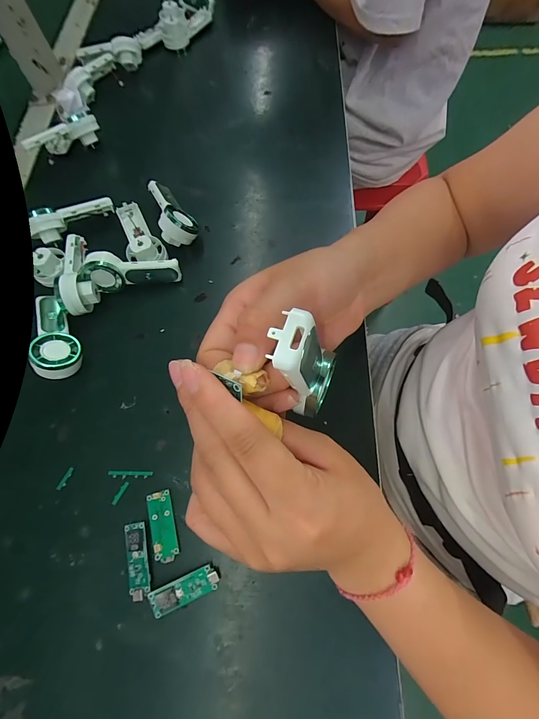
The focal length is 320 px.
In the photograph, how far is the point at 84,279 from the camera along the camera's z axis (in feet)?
1.022

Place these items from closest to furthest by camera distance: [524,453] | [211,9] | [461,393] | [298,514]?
[298,514] < [524,453] < [461,393] < [211,9]

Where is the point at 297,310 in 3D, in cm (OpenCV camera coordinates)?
(1.0, -1.8, 12.1)

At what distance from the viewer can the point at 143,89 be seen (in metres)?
0.477

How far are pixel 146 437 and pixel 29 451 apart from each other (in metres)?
0.101

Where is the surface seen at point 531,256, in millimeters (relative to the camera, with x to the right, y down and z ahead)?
(140, -55, 171)

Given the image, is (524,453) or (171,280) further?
(171,280)

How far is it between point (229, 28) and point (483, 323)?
61.0 cm

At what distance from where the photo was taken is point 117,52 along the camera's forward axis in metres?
0.441

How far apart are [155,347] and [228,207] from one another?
187 mm

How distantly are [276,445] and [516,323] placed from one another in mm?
145

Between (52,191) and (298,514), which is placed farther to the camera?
(52,191)

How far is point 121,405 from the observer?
29.3 centimetres

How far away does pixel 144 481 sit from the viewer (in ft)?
0.881

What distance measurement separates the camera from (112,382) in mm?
300

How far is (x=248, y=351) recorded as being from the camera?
5.66 inches

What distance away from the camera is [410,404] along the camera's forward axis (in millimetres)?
327

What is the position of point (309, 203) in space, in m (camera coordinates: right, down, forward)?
(0.046, -0.180, 0.370)

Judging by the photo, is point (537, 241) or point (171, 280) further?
point (171, 280)

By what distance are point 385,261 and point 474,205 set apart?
11.5cm

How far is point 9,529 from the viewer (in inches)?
10.24

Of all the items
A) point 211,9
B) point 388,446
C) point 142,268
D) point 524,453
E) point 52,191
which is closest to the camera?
point 524,453

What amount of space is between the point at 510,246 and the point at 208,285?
25.4 centimetres
